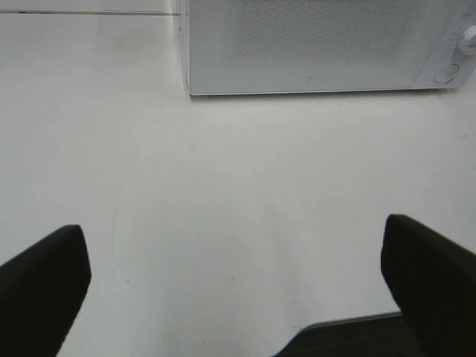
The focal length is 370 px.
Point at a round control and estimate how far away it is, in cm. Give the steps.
Location: (466, 41)
Endpoints: (466, 29), (466, 54)
Size in the image = 54 - 29 = 25 px
Physical size ≈ 3.6 cm
Depth = focal length × physical size / size in the image = 370 × 3.6 / 25 = 53.3 cm
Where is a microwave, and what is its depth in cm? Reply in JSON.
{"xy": [243, 46], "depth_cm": 46.8}
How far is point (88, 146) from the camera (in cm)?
46.4
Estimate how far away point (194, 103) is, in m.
0.532
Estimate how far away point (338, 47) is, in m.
0.491
